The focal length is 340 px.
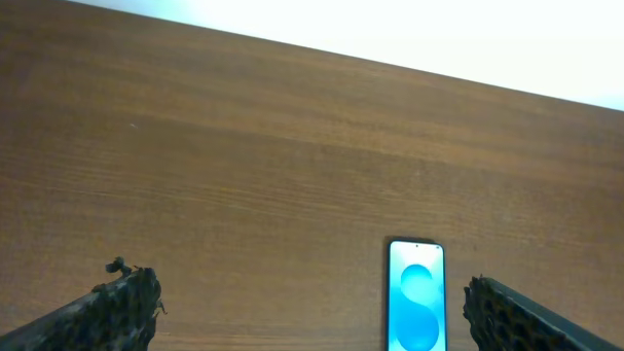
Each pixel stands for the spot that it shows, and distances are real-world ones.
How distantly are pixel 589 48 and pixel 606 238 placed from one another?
11.08 inches

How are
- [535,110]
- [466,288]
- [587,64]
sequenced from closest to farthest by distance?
[466,288] → [587,64] → [535,110]

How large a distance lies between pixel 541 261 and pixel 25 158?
2.229ft

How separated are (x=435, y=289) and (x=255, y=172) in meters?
0.273

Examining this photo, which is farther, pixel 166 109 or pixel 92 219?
pixel 166 109

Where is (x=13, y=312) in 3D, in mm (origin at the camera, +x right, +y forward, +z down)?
(-307, 348, 141)

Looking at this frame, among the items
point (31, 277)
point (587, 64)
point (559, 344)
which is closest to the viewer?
point (559, 344)

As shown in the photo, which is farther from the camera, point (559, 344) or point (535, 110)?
point (535, 110)

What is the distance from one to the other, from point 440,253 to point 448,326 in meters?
0.091

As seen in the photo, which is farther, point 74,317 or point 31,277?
point 31,277

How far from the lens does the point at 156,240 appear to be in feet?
1.278

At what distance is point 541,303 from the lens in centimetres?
44.6

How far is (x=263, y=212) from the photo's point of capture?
0.420 m

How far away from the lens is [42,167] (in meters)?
0.392

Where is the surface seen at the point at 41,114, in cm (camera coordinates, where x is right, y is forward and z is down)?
(-32.9, 40.9, -7.4)

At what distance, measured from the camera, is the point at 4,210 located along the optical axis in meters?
0.373

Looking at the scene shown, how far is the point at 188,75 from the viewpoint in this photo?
455 mm

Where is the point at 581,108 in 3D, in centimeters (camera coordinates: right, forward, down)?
(46.4, 55.8, -11.5)

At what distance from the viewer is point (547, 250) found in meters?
0.470

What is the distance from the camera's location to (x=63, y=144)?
0.403m

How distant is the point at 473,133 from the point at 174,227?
1.456 feet

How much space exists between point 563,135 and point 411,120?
0.886ft

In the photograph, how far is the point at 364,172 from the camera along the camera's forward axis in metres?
0.458
